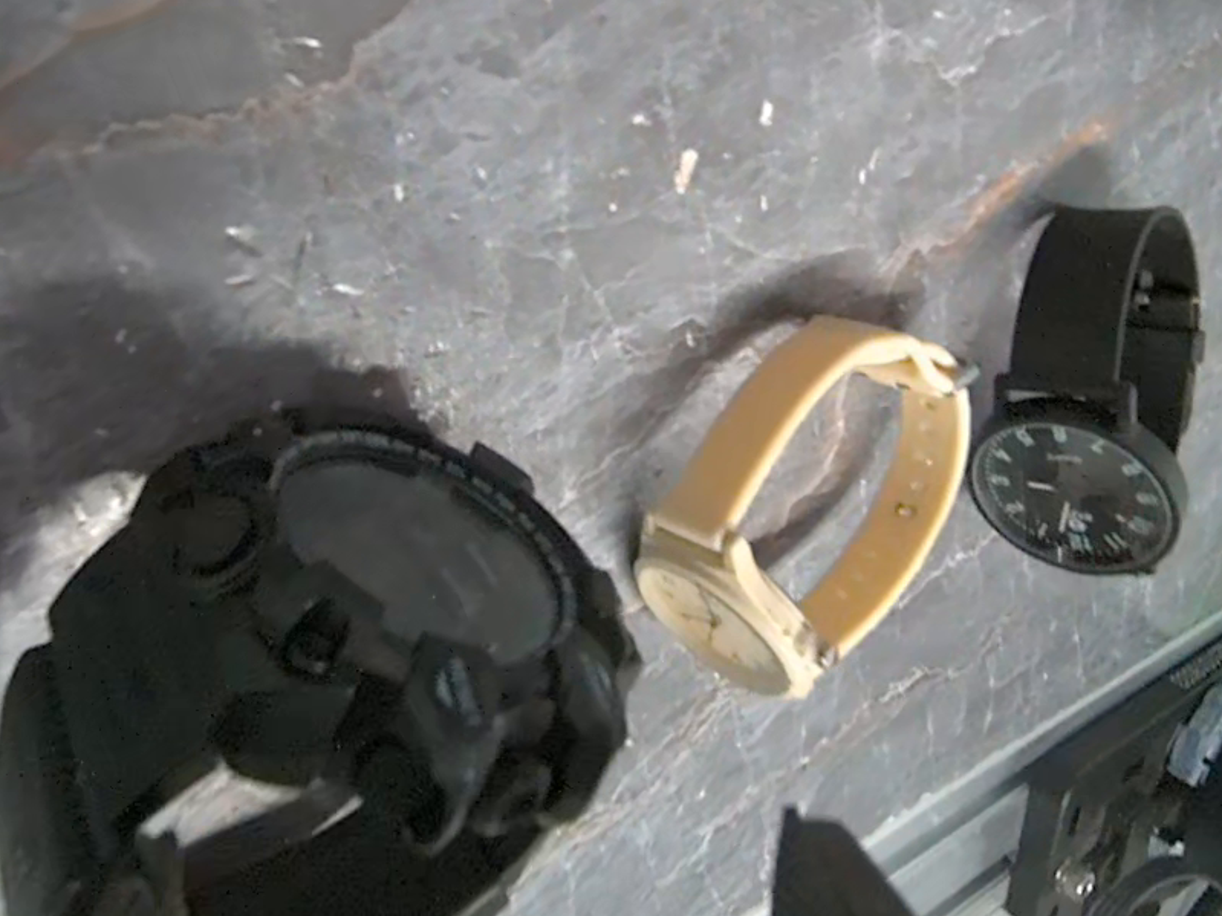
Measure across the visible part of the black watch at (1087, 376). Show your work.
True size ~ 7.2 cm
Edges: (1068, 569), (1105, 210)
Size in the image = sqrt((1105 - 1068)**2 + (569 - 210)**2) = 361 px
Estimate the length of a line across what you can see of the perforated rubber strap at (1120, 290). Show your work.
True size ~ 4.0 cm
Edges: (1094, 402), (1140, 210)
Size in the image = sqrt((1140 - 1094)**2 + (402 - 210)**2) = 197 px
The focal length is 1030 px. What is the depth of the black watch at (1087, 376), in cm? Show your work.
Distance from the camera = focal length * true size / size in the image = 1030 * 7.2 / 361 = 20.5 cm
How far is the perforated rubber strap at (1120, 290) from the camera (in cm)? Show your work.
Distance from the camera = focal length * true size / size in the image = 1030 * 4.0 / 197 = 20.9 cm
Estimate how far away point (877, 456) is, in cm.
21.3
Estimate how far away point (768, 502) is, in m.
0.196
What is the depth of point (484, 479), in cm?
13.5
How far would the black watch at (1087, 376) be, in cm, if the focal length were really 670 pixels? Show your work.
Distance from the camera = focal length * true size / size in the image = 670 * 7.2 / 361 = 13.4 cm
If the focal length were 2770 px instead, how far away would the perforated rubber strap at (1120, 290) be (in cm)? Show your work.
Distance from the camera = focal length * true size / size in the image = 2770 * 4.0 / 197 = 56.2 cm
